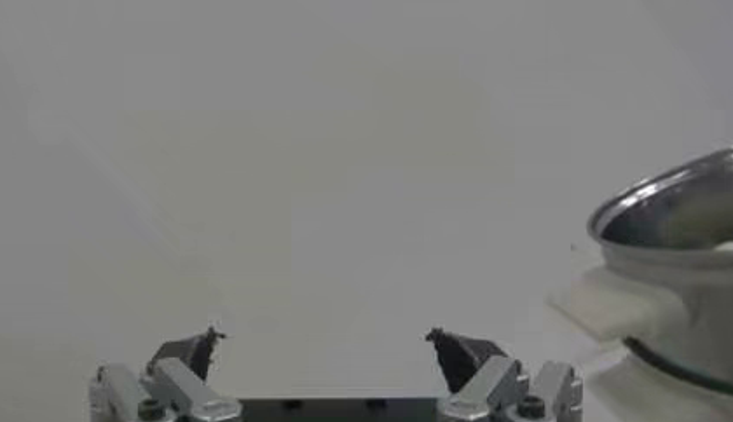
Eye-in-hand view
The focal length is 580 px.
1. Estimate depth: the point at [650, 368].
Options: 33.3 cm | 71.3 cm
33.3 cm
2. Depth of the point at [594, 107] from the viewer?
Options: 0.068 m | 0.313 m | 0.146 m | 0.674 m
0.674 m
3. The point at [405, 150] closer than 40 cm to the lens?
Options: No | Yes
No
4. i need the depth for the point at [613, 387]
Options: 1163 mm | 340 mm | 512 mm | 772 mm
340 mm
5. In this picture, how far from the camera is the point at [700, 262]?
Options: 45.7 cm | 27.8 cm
27.8 cm
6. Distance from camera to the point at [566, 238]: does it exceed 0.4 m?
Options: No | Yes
Yes
